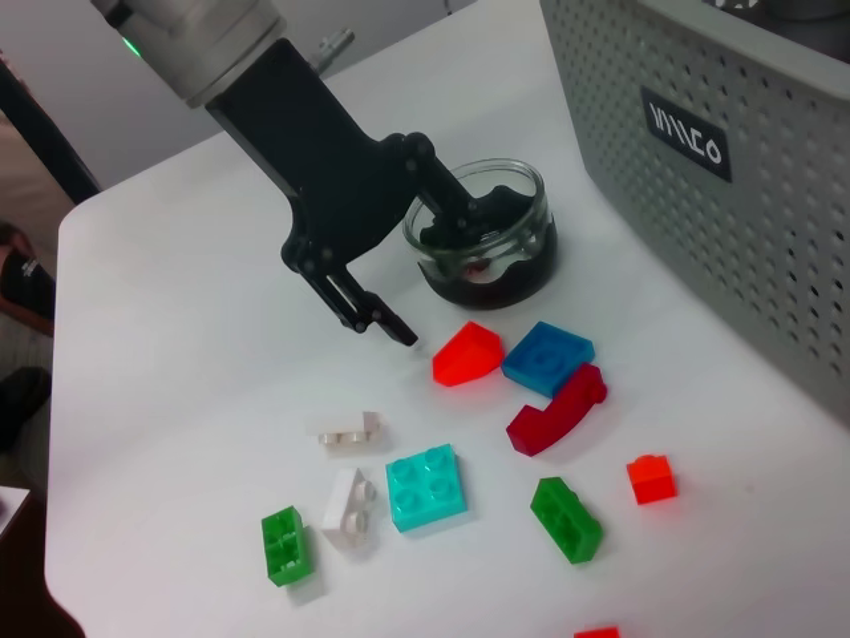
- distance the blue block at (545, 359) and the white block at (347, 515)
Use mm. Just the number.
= 115
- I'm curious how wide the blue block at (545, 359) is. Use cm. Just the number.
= 3.4
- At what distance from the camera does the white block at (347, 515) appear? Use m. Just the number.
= 0.351
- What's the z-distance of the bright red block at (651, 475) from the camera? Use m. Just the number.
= 0.313
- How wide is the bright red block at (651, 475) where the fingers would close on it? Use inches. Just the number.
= 0.6
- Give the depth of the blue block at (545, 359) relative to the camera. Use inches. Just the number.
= 14.8
